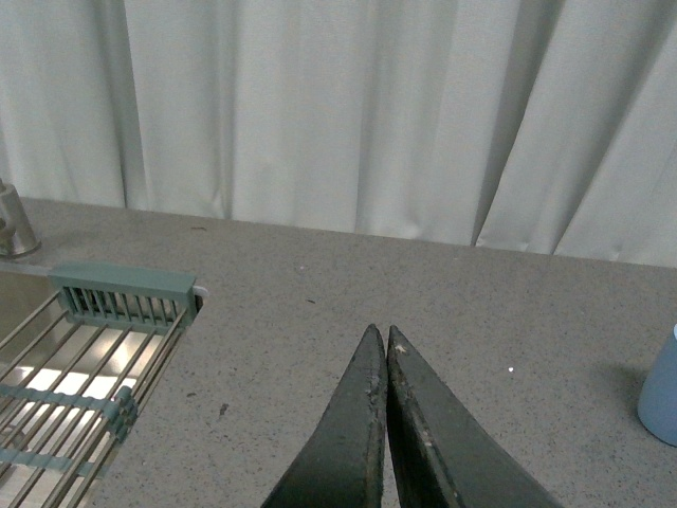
Query: In image space from the wrist cam, does the gripper go up or down toward the cup?
[A] up
[B] down
Result: B
Query: Lateral offset direction of the cup relative to the TCP: left or right?
[A] right
[B] left
Result: A
Query: Forward distance along the gripper's axis, fingertips to the cup?
[A] 561mm
[B] 329mm
[C] 193mm
[D] 956mm
Result: C
